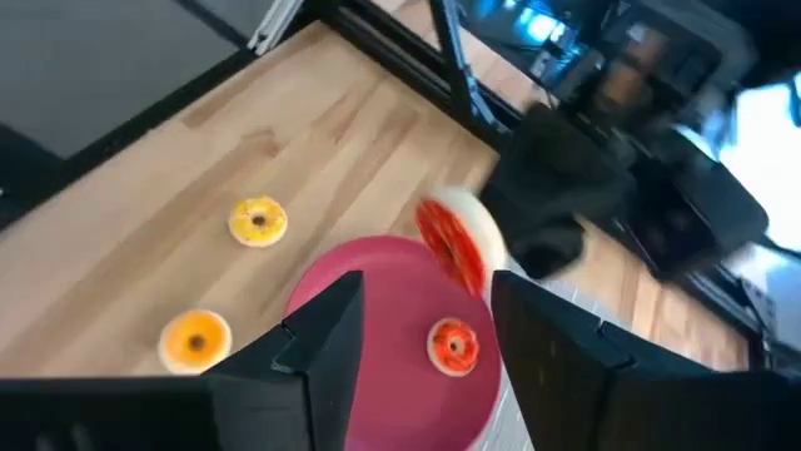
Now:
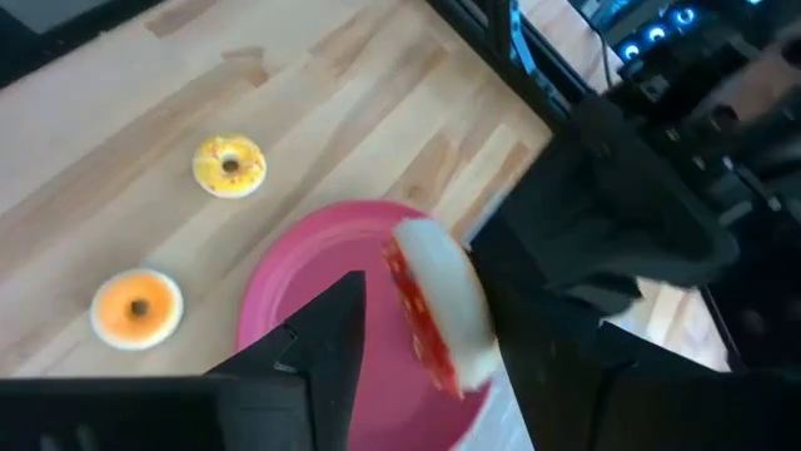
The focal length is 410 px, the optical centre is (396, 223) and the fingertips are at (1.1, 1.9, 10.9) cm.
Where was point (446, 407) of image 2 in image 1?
[463, 409]
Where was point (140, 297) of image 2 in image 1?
[197, 333]
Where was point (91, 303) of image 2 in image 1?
[158, 341]
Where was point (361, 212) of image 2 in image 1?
[370, 247]
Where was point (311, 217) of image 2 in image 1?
[329, 254]
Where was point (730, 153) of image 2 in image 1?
[616, 124]
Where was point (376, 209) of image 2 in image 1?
[382, 244]
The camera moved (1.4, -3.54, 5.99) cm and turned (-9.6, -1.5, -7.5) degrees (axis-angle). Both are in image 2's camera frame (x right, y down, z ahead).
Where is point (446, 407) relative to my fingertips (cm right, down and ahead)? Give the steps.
Match in image 1: (463, 409)
Lens distortion: small
Without the rotation = (463, 409) rotated by (9.6, 1.5, 7.5) degrees = (451, 339)
Parallax in y = 339 - 407 = -68 px
Pixels from centre = 339 - 223 = 116 px
Depth = (focal length · move down - pixels from centre · move ahead) / parallax = (410 · (-3.54) - 116 · 5.99) / (-68) = (-1451.4 - 694.84) / (-68) = -2146.24 / (-68) = 31.6 cm
Right of the camera ≈ 3.9 cm
Down from the camera ≈ 14.3 cm
Offset = (right, down, depth) - fingertips = (3.9, 14.3, 31.6) - (1.1, 1.9, 10.9) = (2.8, 12.4, 20.7) cm
Between the fingers? no
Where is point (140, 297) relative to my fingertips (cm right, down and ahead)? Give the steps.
Match in image 1: (197, 333)
Lens distortion: small
Without the rotation = (197, 333) rotated by (9.6, 1.5, 7.5) degrees = (207, 236)
Parallax in x = 207 - 140 = 67 px
Pixels from centre = 207 - 396 = -189 px
Depth = (focal length · move right - pixels from centre · move ahead) / parallax = (410 · 1.4 - (-189) · 5.99) / 67 = (574 - (-1132.11)) / 67 = 1706.11 / 67 = 25.5 cm
Right of the camera ≈ -16.1 cm
Down from the camera ≈ 4.7 cm
Offset = (right, down, depth) - fingertips = (-16.1, 4.7, 25.5) - (1.1, 1.9, 10.9) = (-17.2, 2.8, 14.6) cm
Between the fingers? no
